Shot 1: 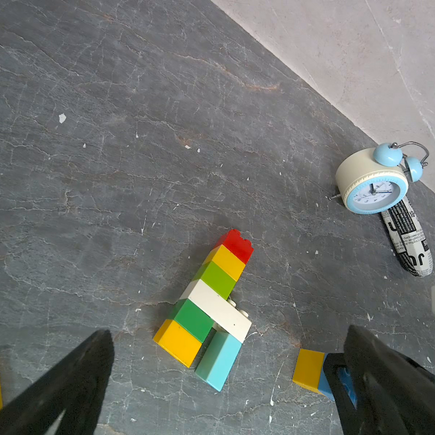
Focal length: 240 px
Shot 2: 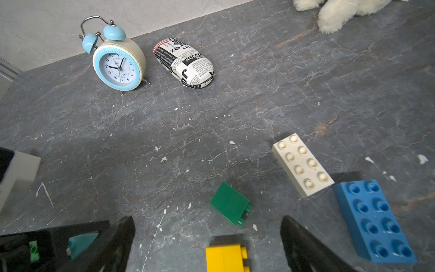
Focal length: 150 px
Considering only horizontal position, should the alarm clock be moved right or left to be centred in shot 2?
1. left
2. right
2. right
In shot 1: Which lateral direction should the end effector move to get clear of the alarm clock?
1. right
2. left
2. left
